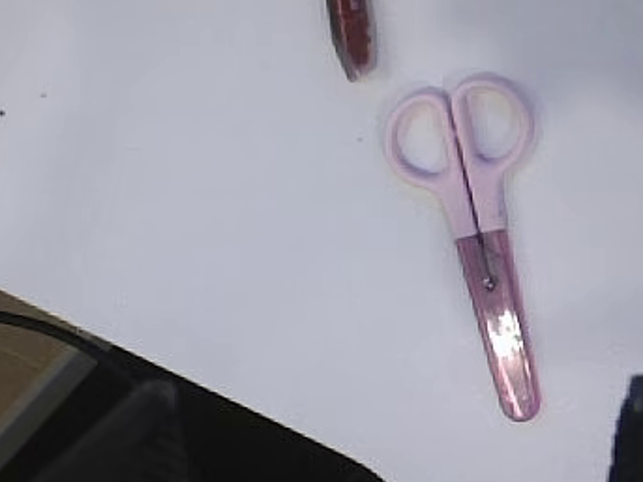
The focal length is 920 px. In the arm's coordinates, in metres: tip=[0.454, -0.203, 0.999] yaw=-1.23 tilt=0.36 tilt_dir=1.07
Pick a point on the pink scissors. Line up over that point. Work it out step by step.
Pink scissors: at (469, 180)
Where the gripper would land: (524, 189)
Error right in the image: about -0.019 m
Error up in the image: about 0.003 m
Image right, in the arm's axes = (cos(yaw), sin(yaw)) = (cos(-1.23), sin(-1.23)) = (0.334, -0.942)
Image up, in the arm's axes = (-sin(yaw), cos(yaw)) = (0.942, 0.334)
Move = error right * image right + error up * image up = -0.019 * (0.334, -0.942) + 0.003 * (0.942, 0.334) = (-0.004, 0.019) m
Target = tip + move = (0.454, -0.203) + (-0.004, 0.019) = (0.450, -0.184) m
Distance to move = sqrt((-0.004)^2 + 0.019^2) = 0.019 m
Lined up to begin with (within 0.02 m)? 0.019 < 0.02, so yes
